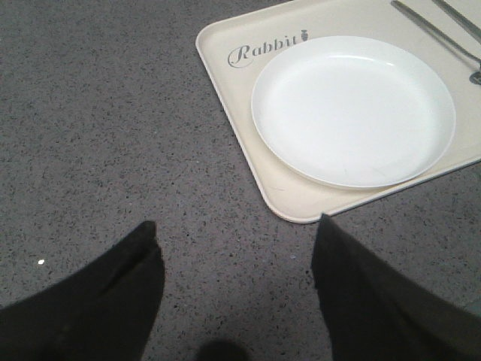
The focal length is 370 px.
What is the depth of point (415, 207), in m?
0.31
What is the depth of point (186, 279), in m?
0.28
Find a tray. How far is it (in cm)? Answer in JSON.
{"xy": [236, 47], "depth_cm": 42.3}
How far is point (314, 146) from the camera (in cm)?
34.2
